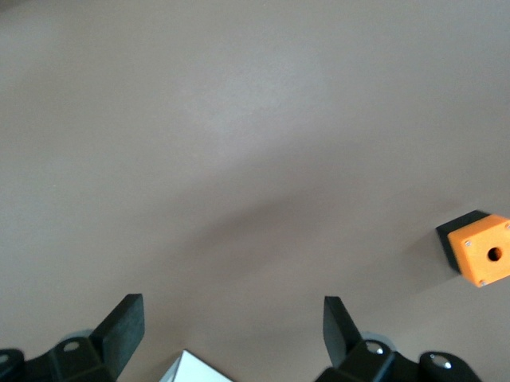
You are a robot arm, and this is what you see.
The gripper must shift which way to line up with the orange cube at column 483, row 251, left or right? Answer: right
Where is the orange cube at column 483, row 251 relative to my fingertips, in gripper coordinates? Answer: 32.8 cm to the right, then 5.4 cm down, then 25.4 cm forward
